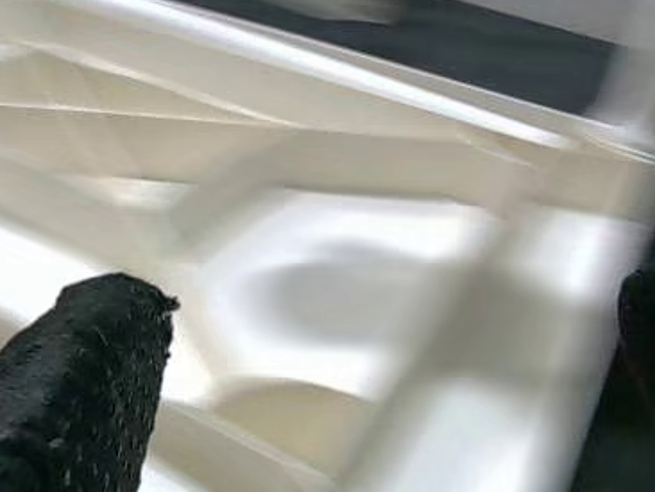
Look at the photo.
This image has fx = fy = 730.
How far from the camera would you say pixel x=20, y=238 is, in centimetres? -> 21.6
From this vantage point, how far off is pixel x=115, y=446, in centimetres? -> 7.7
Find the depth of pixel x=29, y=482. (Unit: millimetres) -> 62
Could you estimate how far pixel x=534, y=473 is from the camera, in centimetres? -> 17.5
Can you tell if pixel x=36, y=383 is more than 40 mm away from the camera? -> Yes.
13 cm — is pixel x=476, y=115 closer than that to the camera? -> No.
